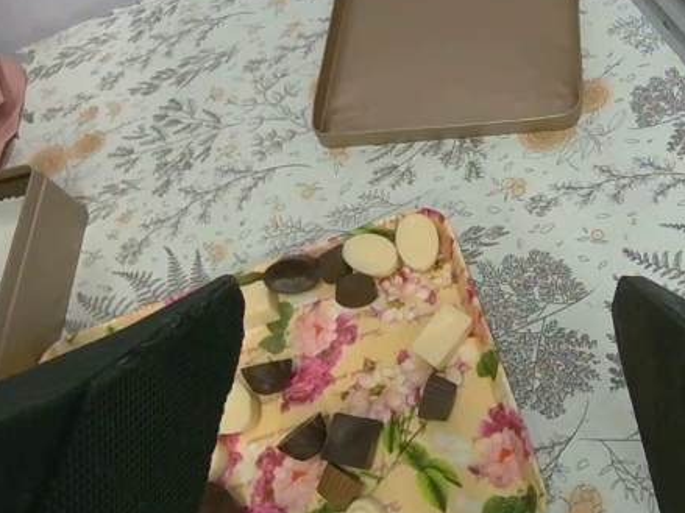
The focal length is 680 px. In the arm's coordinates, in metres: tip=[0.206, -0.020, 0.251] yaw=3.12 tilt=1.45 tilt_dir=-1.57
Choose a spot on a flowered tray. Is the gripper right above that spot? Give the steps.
Flowered tray: at (453, 479)
Going straight down, the gripper lands at: (532, 489)
Gap right in the image ~ -0.043 m
Gap up in the image ~ 0.009 m
Image right, in the arm's axes = (cos(yaw), sin(yaw)) = (cos(3.12), sin(3.12)) = (-1.000, 0.022)
Image up, in the arm's axes = (-sin(yaw), cos(yaw)) = (-0.022, -1.000)
Move = gap right * image right + gap up * image up = -0.043 * (-1.000, 0.022) + 0.009 * (-0.022, -1.000) = (0.043, -0.010) m
New position = tip + move = (0.206, -0.020) + (0.043, -0.010) = (0.249, -0.030) m
Length of the move = sqrt(0.043**2 + (-0.010)**2) = 0.044 m
Lined up (within 0.02 m)? 0.044 >= 0.02, so no
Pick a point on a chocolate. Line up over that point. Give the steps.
Chocolate: at (351, 432)
Going straight down, the gripper lands at: (532, 489)
Gap right in the image ~ -0.097 m
Gap up in the image ~ 0.033 m
Image right, in the arm's axes = (cos(yaw), sin(yaw)) = (cos(3.12), sin(3.12)) = (-1.000, 0.022)
Image up, in the arm's axes = (-sin(yaw), cos(yaw)) = (-0.022, -1.000)
Move = gap right * image right + gap up * image up = -0.097 * (-1.000, 0.022) + 0.033 * (-0.022, -1.000) = (0.096, -0.035) m
New position = tip + move = (0.206, -0.020) + (0.096, -0.035) = (0.302, -0.055) m
Length of the move = sqrt(0.096**2 + (-0.035)**2) = 0.102 m
Already lined up (within 0.02 m)? 0.102 >= 0.02, so no
